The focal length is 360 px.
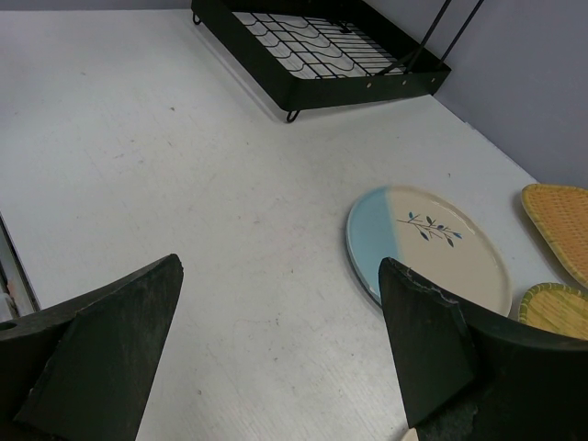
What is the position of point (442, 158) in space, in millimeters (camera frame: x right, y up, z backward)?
(236, 107, -571)

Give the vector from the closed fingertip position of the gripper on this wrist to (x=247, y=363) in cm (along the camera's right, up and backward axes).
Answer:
(-3.2, -9.6, -14.4)

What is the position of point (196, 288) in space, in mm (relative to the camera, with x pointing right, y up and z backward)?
(-87, -56, -319)

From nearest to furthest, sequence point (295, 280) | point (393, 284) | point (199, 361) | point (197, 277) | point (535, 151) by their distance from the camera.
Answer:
point (393, 284), point (199, 361), point (197, 277), point (295, 280), point (535, 151)

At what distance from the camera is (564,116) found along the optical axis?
1.917 feet

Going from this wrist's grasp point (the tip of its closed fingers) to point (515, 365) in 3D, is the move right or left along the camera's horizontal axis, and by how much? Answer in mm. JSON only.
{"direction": "right", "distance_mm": 42}

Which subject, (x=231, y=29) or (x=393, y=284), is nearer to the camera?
(x=393, y=284)

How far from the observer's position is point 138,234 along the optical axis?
13.20 inches

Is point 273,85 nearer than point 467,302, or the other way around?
point 467,302

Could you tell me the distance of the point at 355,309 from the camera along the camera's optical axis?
1.161 ft

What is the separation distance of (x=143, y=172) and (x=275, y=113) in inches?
8.43

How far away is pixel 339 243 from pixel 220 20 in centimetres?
38.4

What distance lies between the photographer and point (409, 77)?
0.61 m

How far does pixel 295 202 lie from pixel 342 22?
572 mm

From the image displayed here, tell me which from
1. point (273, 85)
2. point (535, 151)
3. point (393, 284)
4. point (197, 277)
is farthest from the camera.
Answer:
point (535, 151)

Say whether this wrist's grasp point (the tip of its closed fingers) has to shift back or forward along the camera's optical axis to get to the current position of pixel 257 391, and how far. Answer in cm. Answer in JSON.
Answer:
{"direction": "forward", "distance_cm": 13.3}

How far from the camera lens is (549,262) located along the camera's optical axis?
0.49m

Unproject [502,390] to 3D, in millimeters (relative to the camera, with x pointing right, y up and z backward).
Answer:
(36, -29, -62)

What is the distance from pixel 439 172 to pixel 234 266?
0.36 metres

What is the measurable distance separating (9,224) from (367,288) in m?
0.33

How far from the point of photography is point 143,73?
48.5 centimetres

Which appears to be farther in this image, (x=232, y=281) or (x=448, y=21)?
(x=448, y=21)

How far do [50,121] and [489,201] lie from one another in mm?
581

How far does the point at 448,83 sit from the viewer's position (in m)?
0.71

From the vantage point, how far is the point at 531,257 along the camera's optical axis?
482 millimetres

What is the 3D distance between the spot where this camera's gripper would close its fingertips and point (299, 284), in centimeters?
20.8

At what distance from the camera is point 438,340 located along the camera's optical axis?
8.9 centimetres
